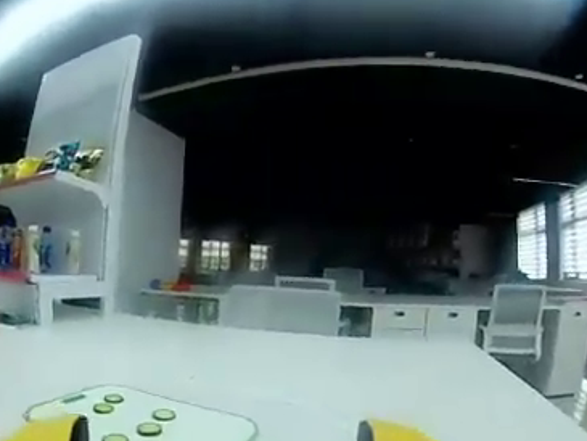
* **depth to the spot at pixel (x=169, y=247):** 3.81 m
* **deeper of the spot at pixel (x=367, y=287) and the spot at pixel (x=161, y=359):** the spot at pixel (x=367, y=287)
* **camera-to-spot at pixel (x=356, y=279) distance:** 3.52 m
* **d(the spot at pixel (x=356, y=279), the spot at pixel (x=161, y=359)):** 3.02 m
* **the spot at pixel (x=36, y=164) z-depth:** 1.11 m
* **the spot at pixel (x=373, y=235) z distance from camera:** 3.92 m
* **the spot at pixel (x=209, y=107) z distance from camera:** 3.70 m
